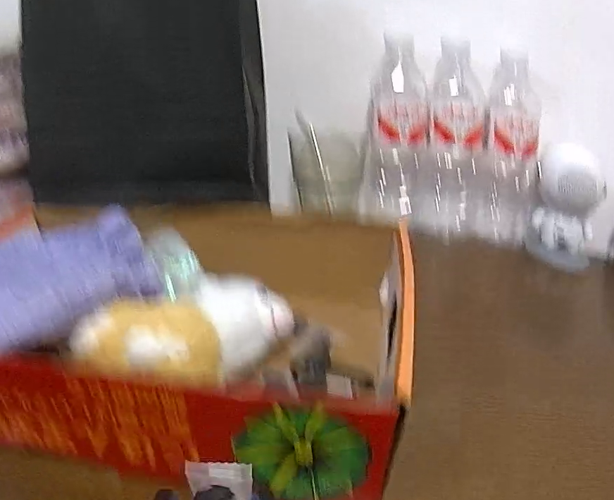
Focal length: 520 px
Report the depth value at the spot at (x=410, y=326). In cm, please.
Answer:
I'd estimate 24.8 centimeters.
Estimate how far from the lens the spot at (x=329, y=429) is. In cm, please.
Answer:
It's 19.9 centimeters away.
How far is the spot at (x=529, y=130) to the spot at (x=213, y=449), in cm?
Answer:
About 47.8 centimeters, straight-line.
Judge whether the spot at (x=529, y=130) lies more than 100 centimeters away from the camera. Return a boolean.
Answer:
false
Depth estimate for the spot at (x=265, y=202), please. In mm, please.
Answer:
It's 592 millimeters away.
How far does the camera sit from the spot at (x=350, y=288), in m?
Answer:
Somewhere near 0.424 meters.
